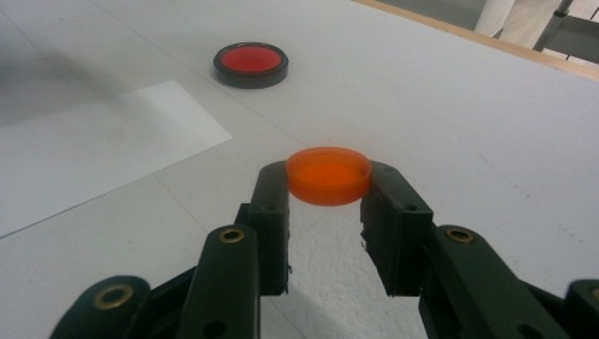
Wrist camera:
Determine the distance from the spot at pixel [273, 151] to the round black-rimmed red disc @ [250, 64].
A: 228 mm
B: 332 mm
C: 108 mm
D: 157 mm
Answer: C: 108 mm
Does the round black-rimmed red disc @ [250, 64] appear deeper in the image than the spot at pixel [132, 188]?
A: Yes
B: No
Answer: A: Yes
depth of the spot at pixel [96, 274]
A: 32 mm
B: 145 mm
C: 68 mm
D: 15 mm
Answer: B: 145 mm
